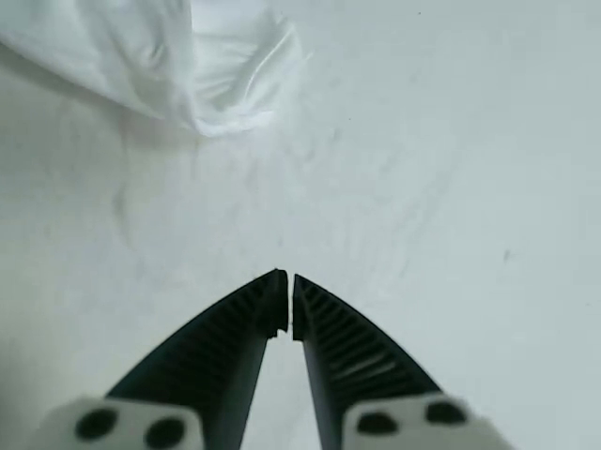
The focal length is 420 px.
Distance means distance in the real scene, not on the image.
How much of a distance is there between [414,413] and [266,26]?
0.771 feet

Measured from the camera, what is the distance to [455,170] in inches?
11.26

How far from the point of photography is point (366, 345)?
3.91 inches

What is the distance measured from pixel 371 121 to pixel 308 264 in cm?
10.1

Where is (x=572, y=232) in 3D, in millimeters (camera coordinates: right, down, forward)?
(195, 5, 315)

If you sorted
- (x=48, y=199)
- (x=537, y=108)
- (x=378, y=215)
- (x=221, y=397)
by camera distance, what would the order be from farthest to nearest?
(x=537, y=108)
(x=378, y=215)
(x=48, y=199)
(x=221, y=397)

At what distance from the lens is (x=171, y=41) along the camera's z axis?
23.0 centimetres

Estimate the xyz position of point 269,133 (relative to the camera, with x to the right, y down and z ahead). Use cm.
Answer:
(-2.4, -5.3, 24.3)

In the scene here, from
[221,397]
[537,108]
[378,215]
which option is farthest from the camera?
[537,108]

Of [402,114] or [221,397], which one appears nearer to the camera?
[221,397]

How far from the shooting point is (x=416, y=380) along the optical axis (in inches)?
3.49

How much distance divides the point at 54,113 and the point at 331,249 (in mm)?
158

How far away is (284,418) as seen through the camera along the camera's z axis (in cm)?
22.7

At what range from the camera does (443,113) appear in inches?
11.34

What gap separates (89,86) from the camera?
0.212m

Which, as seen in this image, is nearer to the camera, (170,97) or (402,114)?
(170,97)

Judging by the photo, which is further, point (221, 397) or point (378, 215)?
point (378, 215)

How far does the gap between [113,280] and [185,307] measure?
37 mm

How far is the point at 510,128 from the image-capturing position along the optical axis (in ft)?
1.007

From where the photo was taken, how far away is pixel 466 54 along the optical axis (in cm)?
30.1

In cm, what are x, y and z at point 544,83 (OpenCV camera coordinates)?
(17.9, -10.8, 32.5)

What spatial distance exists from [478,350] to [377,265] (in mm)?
91

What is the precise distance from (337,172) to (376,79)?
70 millimetres
